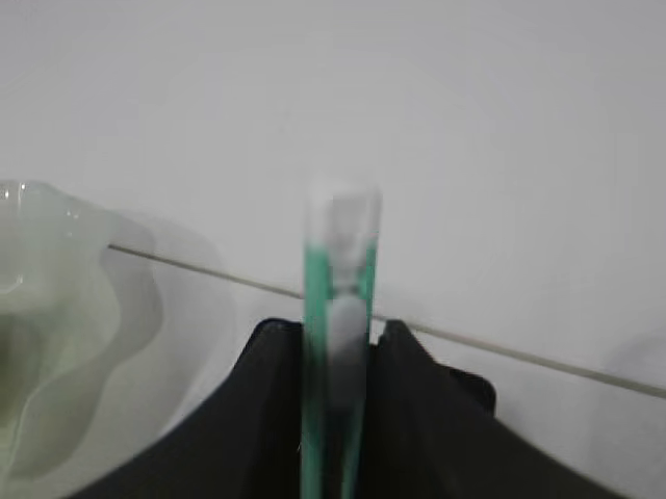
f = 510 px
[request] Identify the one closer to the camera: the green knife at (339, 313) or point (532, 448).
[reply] Point (532, 448).
